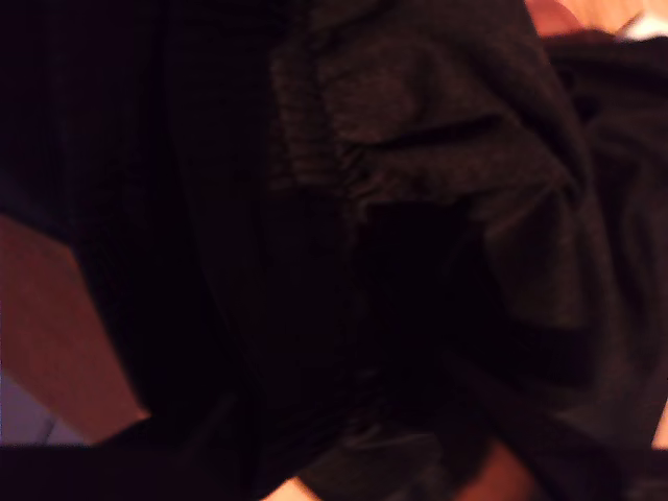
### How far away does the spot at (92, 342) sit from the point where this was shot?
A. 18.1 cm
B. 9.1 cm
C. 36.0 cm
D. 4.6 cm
A. 18.1 cm

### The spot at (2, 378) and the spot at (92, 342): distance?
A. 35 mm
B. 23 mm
A. 35 mm

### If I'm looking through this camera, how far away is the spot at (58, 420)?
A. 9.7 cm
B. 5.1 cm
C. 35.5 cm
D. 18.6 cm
D. 18.6 cm

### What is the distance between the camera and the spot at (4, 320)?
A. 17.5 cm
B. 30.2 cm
A. 17.5 cm

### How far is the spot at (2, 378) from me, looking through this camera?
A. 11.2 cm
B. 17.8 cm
B. 17.8 cm

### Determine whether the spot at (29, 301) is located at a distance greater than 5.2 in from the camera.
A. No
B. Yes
B. Yes

